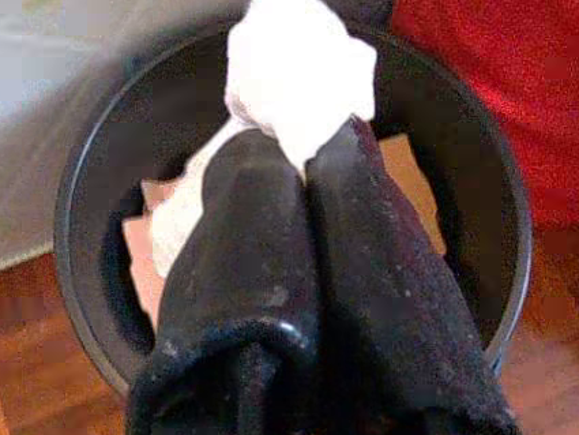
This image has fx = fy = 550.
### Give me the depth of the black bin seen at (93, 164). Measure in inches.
13.8

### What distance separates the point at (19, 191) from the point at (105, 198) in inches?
5.5

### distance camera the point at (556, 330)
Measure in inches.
24.5

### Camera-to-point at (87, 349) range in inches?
12.0

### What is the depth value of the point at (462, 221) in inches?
16.3

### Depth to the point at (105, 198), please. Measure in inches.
14.7

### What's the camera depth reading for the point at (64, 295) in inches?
12.3

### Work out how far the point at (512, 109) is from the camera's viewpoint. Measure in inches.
15.1

